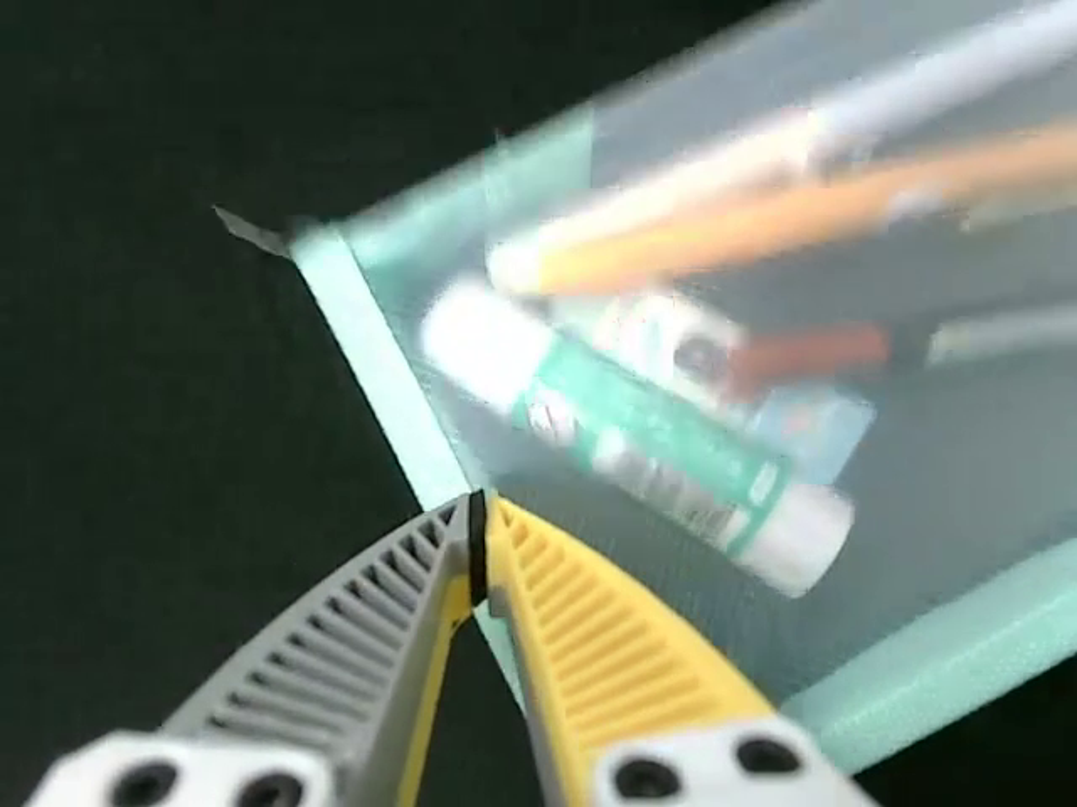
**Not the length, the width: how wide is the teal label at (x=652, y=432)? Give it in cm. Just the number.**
2.0

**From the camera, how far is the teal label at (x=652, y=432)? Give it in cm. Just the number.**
14.8

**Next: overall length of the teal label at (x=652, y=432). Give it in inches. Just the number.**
2.0

